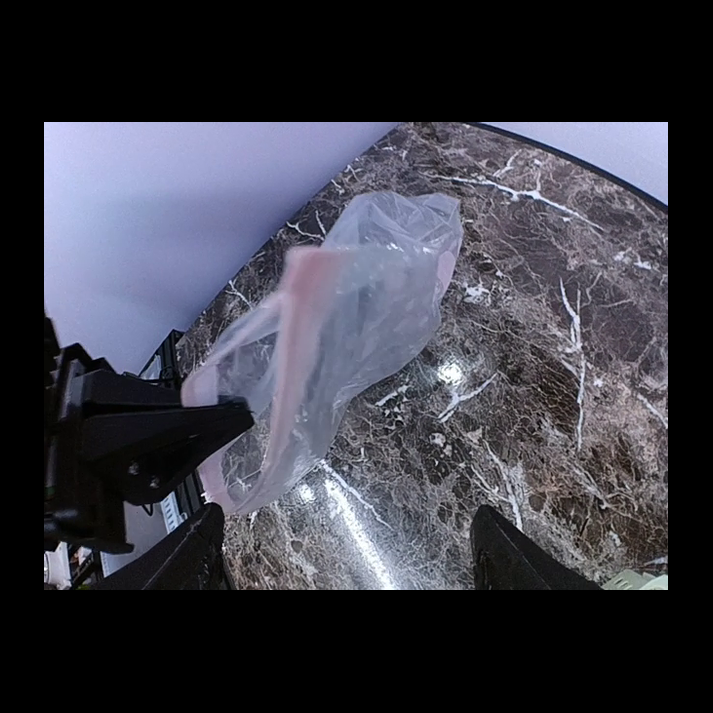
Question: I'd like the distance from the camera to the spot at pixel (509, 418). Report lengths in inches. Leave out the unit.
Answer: 10.8

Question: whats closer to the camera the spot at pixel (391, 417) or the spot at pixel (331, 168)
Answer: spot at pixel (391, 417)

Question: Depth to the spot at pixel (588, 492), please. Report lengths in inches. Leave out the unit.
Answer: 8.3

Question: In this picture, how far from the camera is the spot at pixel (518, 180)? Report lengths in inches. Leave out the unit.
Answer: 14.0

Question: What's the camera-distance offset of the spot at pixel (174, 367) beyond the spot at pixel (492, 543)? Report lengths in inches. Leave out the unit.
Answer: 21.5

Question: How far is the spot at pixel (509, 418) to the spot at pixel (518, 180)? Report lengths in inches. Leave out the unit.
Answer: 12.1

